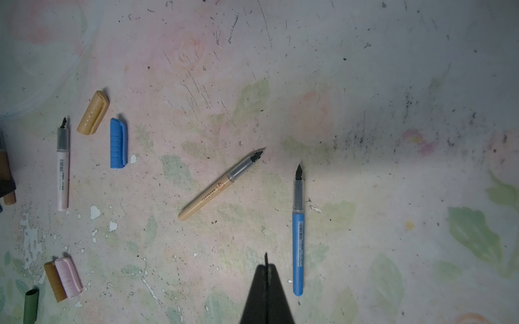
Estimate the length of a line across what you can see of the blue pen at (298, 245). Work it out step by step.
True size ≈ 12.2 cm
Opposite edges: (298, 166), (298, 296)
Size in pixels = 296 − 166 = 130 px
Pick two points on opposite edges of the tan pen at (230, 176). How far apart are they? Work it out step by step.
True size ≈ 12.3 cm
Opposite edges: (178, 218), (264, 150)
Size in pixels = √((264 − 178)² + (218 − 150)²) = 110 px
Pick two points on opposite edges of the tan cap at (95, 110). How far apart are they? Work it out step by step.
True size ≈ 5.8 cm
Opposite edges: (84, 134), (104, 93)
Size in pixels = √((104 − 84)² + (134 − 93)²) = 46 px
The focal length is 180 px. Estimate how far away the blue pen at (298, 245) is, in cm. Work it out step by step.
Depth = focal length × true size / size in pixels = 180 × 12.2 / 130 = 16.9 cm
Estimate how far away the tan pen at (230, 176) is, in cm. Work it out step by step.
Depth = focal length × true size / size in pixels = 180 × 12.3 / 110 = 20.1 cm
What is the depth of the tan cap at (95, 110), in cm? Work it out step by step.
Depth = focal length × true size / size in pixels = 180 × 5.8 / 46 = 22.7 cm
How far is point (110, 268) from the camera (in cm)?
25.5
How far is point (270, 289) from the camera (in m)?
0.075
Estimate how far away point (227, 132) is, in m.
0.199
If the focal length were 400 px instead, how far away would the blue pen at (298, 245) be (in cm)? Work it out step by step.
Depth = focal length × true size / size in pixels = 400 × 12.2 / 130 = 37.5 cm
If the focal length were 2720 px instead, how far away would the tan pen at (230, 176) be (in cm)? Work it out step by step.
Depth = focal length × true size / size in pixels = 2720 × 12.3 / 110 = 304.1 cm
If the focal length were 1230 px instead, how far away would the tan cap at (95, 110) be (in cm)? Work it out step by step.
Depth = focal length × true size / size in pixels = 1230 × 5.8 / 46 = 155.1 cm
